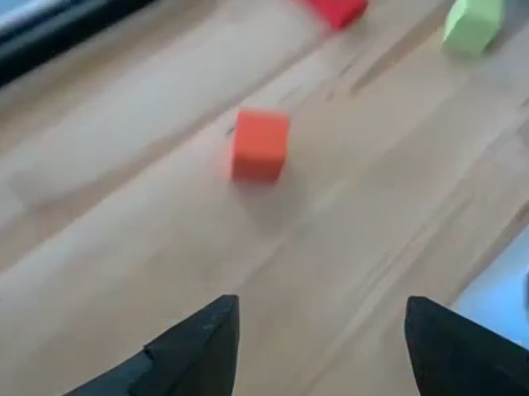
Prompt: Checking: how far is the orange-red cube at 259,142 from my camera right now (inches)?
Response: 9.4 inches

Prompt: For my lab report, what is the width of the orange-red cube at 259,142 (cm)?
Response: 3.1 centimetres

